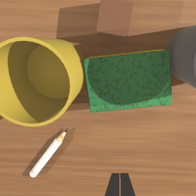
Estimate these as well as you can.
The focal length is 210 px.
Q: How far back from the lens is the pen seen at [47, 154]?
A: 29.0 cm
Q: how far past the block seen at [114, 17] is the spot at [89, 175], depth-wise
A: 8.8 cm
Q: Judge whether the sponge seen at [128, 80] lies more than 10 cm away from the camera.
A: yes
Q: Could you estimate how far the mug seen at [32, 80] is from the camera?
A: 27.2 cm
